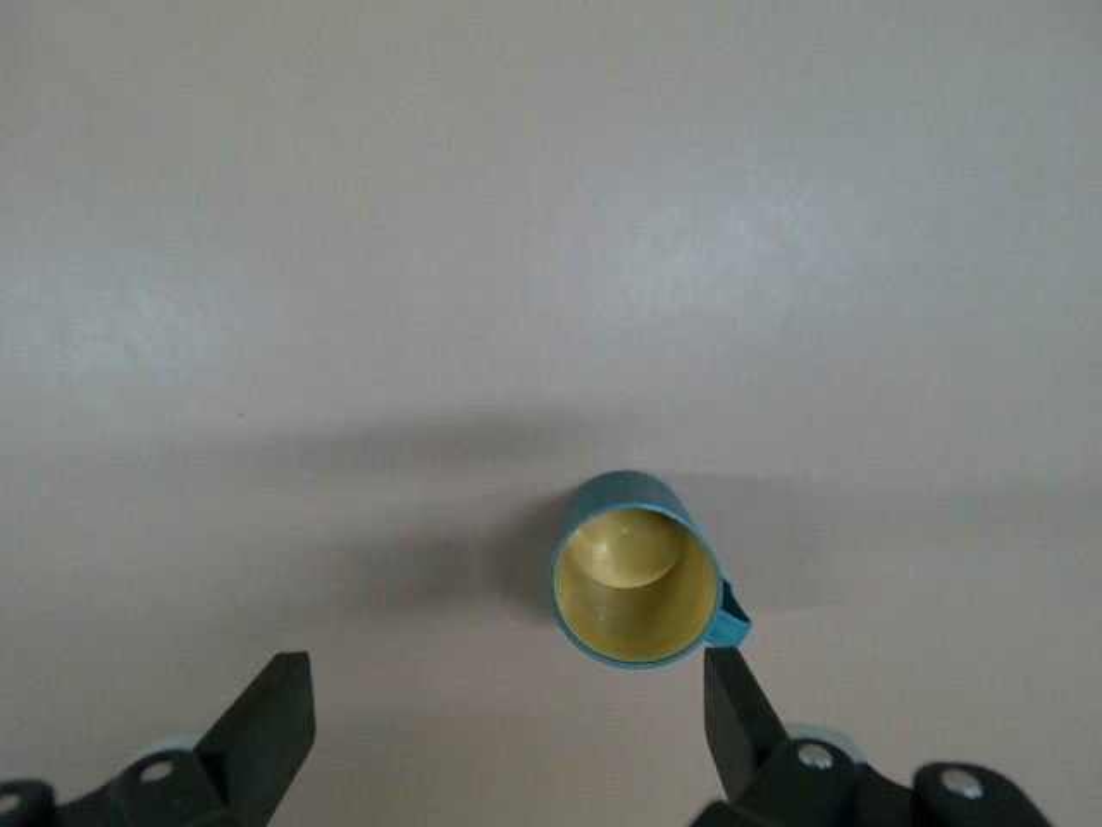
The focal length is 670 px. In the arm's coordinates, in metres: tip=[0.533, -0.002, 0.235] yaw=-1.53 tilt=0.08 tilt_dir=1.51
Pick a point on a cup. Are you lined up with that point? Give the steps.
Cup: at (641, 593)
Where the gripper would land: (565, 471)
Gap right in the picture ≈ 0.045 m
Gap up in the picture ≈ -0.073 m
Picture right, in the arm's axes = (cos(yaw), sin(yaw)) = (cos(-1.53), sin(-1.53)) = (0.041, -0.999)
Picture up, in the arm's axes = (-sin(yaw), cos(yaw)) = (0.999, 0.041)
Move = gap right · picture right + gap up · picture up = 0.045 · (0.041, -0.999) + (-0.073) · (0.999, 0.041) = (-0.071, -0.048) m
New position = tip + move = (0.533, -0.002) + (-0.071, -0.048) = (0.462, -0.050) m
Length of the move = √((-0.071)² + (-0.048)²) = 0.086 m
Lined up (within 0.02 m)? 0.086 ≥ 0.02, so no
